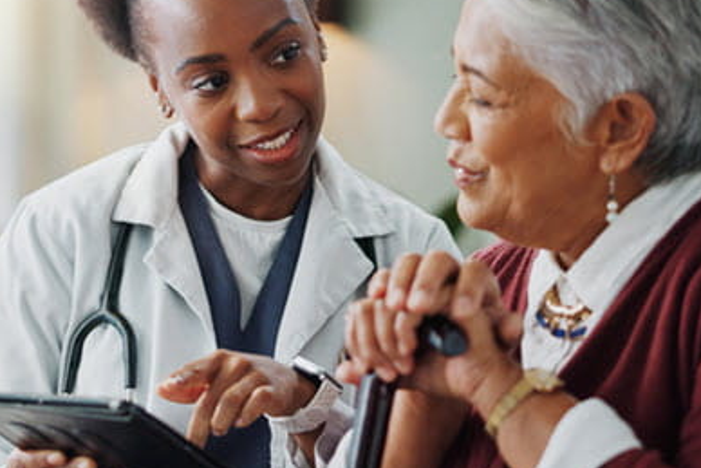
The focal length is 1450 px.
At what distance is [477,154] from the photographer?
137 centimetres

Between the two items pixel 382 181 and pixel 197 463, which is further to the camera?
pixel 382 181

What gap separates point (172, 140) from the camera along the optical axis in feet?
6.67

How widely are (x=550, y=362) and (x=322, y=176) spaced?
72cm

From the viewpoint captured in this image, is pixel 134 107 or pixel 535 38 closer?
pixel 535 38

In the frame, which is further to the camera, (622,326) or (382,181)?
(382,181)

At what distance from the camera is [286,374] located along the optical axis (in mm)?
1647

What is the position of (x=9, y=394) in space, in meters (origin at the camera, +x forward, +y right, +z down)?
(1.36, -0.32, 0.15)

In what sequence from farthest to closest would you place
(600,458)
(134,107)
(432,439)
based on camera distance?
(134,107)
(432,439)
(600,458)

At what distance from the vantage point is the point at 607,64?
4.22 feet

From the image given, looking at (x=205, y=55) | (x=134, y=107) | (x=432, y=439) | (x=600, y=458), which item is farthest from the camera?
(x=134, y=107)

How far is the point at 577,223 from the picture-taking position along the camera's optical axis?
139 centimetres

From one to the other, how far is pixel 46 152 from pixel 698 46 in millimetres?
2323

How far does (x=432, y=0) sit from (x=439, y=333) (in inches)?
108

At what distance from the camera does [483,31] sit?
1330 mm

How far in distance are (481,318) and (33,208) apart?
35.5 inches

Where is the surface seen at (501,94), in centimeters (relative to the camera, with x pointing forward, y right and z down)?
(133, 14, -13)

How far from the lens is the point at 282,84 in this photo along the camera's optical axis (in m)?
1.86

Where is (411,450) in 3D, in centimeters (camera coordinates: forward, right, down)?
(142, 6, 21)

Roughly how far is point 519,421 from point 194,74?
810 millimetres

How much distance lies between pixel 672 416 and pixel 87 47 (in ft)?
7.71

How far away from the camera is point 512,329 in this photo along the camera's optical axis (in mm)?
1245

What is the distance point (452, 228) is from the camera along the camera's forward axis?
3592 mm
